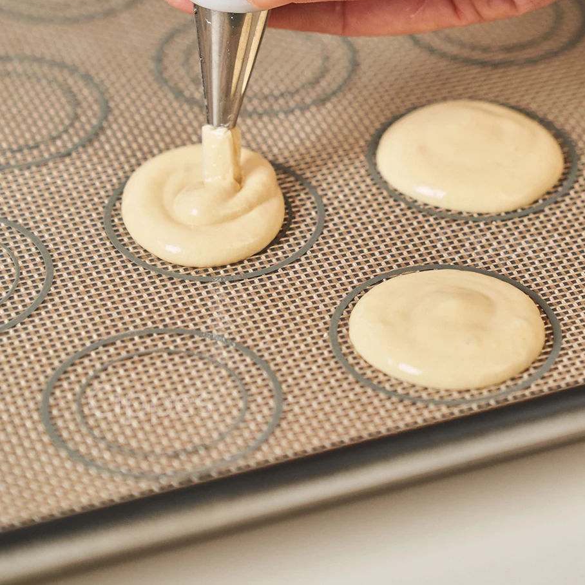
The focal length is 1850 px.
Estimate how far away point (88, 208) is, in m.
0.406
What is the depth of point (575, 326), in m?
0.383
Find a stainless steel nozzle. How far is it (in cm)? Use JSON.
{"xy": [227, 59], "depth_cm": 39.3}
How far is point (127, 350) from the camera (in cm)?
37.2
